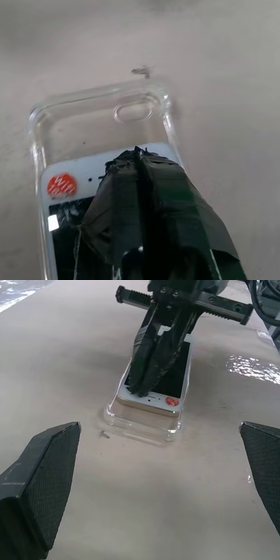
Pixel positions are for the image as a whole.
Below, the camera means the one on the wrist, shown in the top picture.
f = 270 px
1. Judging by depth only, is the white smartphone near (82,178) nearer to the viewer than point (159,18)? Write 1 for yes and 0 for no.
1
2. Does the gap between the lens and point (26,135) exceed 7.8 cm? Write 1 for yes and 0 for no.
1
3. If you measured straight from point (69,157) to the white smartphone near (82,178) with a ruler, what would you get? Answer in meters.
0.015 m
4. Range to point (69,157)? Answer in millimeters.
106 mm
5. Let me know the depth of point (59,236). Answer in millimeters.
88 mm
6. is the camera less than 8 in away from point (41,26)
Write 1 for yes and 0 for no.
1
